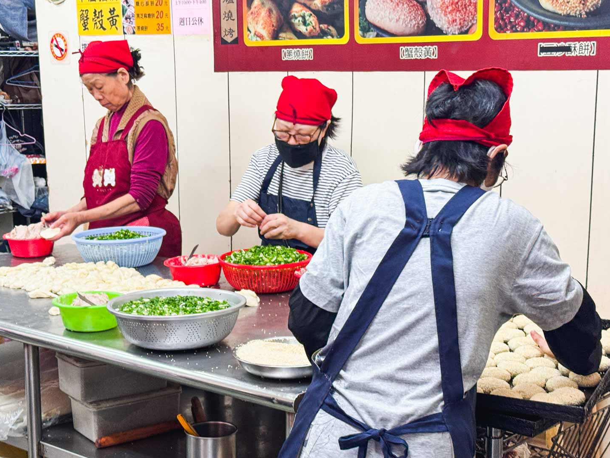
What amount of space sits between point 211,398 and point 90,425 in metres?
0.59

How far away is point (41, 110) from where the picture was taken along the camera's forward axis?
6783 mm

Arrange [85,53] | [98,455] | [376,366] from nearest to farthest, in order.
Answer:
1. [376,366]
2. [98,455]
3. [85,53]

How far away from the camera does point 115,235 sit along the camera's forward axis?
132 inches

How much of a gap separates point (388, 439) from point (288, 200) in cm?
190

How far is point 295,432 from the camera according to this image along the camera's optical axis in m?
1.76

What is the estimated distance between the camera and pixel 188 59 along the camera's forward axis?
4423mm

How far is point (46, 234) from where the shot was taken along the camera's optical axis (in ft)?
11.5

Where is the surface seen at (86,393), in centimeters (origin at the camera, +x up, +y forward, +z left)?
(-57, 258, 76)

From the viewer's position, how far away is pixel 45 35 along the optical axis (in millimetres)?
5109

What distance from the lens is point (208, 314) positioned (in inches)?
86.7

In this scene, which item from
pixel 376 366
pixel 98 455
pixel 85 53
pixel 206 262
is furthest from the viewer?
pixel 85 53

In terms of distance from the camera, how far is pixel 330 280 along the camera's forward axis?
170cm

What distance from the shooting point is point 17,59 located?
659 centimetres

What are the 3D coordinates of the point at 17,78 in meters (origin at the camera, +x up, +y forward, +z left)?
(1.33, 6.56, 2.55)

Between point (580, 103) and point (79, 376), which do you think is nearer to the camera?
point (79, 376)

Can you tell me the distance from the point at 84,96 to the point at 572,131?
319 centimetres

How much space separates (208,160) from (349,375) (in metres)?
2.98

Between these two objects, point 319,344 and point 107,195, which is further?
point 107,195

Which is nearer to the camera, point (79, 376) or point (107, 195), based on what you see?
point (79, 376)

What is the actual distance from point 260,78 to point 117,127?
0.86 metres

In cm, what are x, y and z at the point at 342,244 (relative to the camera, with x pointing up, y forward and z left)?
(-3, 168, -8)

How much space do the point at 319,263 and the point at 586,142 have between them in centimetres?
194
